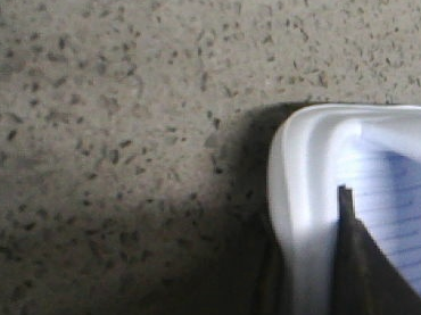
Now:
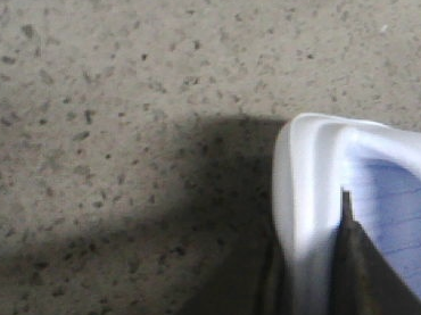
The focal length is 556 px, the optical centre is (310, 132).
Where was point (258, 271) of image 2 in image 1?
on the gripper
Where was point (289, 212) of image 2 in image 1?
moved
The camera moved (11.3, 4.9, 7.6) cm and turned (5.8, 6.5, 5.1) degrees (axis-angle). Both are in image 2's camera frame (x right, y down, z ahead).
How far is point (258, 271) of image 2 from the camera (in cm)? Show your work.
Same point in image 1: it moves with the camera, so can't triangulate
Estimated depth ≈ 9.5 cm
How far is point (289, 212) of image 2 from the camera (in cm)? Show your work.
Same point in image 1: it moved, so can't triangulate
Estimated depth ≈ 11.9 cm
